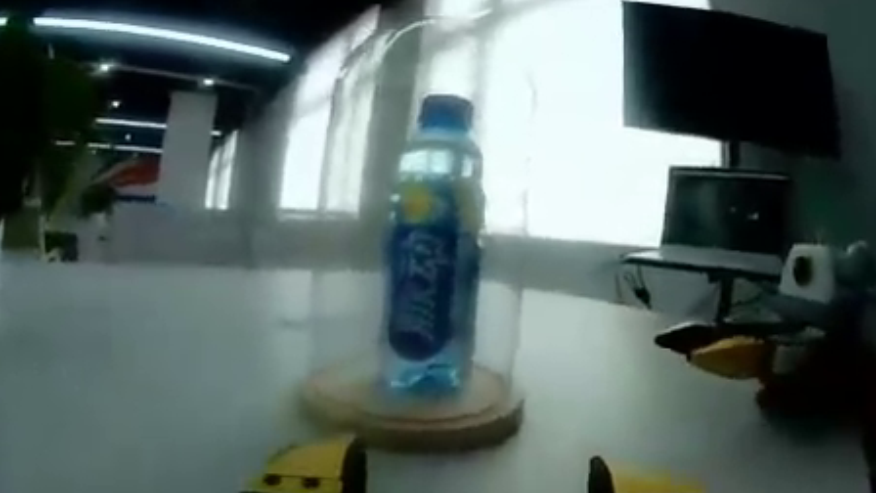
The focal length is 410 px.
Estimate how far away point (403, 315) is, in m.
0.28
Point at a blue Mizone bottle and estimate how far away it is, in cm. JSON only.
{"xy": [437, 198], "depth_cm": 26.6}
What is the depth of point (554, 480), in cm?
20.3
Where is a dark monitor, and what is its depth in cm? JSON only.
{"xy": [732, 79], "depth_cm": 84.6}
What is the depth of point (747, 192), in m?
0.92
